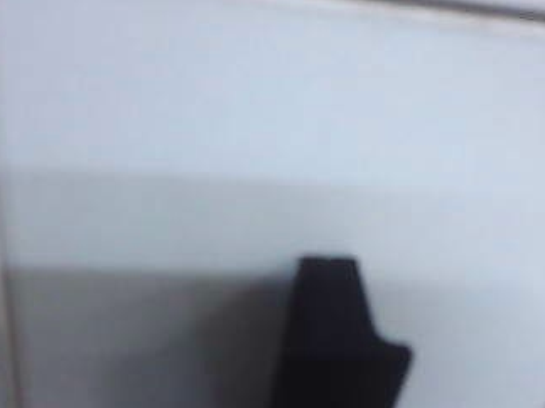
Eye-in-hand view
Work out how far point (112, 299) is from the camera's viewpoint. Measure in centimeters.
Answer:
7.5 centimeters
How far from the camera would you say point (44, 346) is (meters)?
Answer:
0.079 meters
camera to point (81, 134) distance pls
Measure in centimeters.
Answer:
6.5 centimeters
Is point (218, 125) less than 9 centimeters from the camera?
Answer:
yes
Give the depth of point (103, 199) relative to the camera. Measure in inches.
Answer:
2.7 inches
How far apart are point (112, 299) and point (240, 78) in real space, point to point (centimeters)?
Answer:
2.7 centimeters
